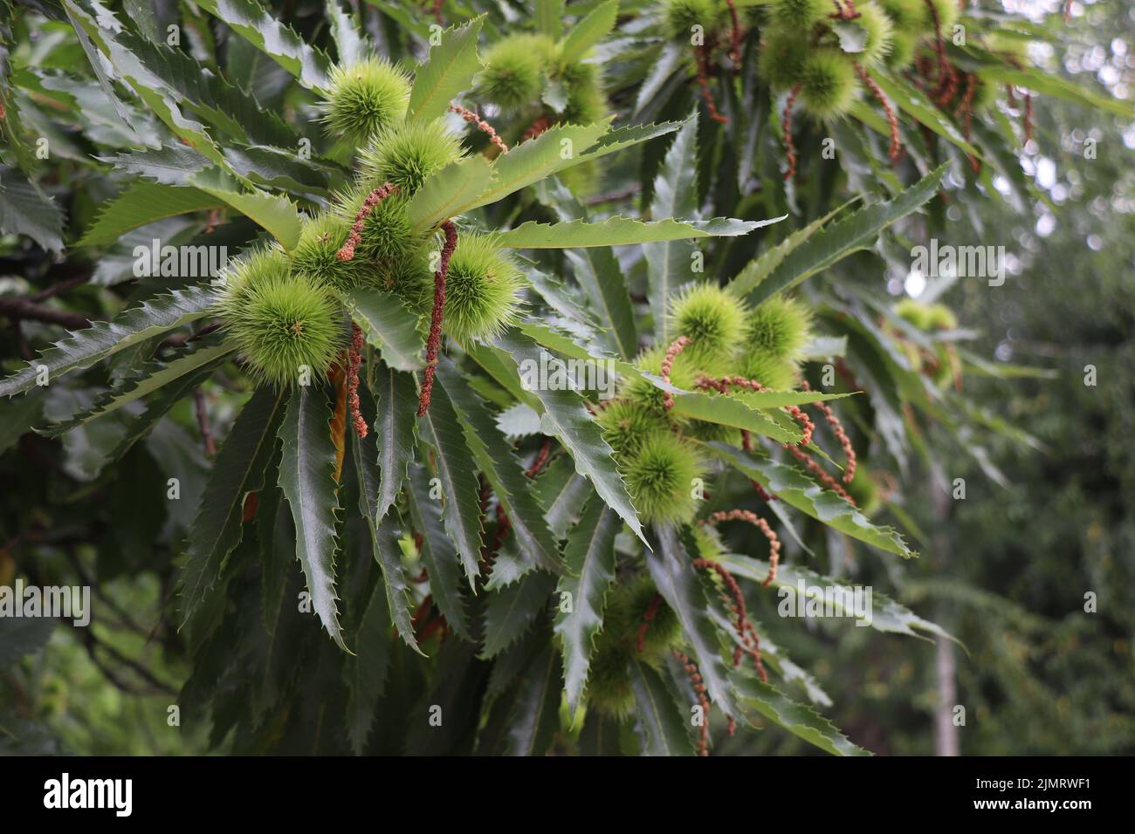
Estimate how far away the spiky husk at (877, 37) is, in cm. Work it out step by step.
Endpoints: (870, 0), (875, 64)
True span ≈ 2.9 cm
Span in pixels = √((875 − 870)² + (64 − 0)²) = 64 px
Focal length ≈ 2160 px
Depth = focal length × true span / span in pixels = 2160 × 2.9 / 64 = 97.9 cm
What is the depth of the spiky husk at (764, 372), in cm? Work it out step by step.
Endpoints: (739, 358), (799, 383)
True span ≈ 2.7 cm
Span in pixels = √((799 − 739)² + (383 − 358)²) = 65 px
Depth = focal length × true span / span in pixels = 2160 × 2.7 / 65 = 89.7 cm
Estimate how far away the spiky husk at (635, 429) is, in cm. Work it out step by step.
Endpoints: (611, 448), (664, 411)
True span ≈ 2.6 cm
Span in pixels = √((664 − 611)² + (448 − 411)²) = 65 px
Depth = focal length × true span / span in pixels = 2160 × 2.6 / 65 = 86.4 cm
